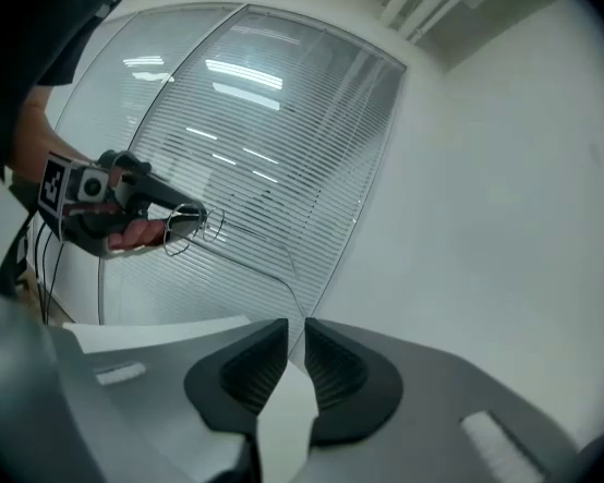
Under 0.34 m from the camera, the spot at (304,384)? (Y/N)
N
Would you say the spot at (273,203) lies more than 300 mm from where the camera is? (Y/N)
Y
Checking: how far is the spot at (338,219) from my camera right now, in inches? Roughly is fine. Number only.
26
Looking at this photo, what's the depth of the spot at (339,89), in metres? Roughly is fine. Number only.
0.58
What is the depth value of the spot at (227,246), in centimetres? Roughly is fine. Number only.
59
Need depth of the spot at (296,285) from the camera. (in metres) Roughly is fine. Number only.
0.66
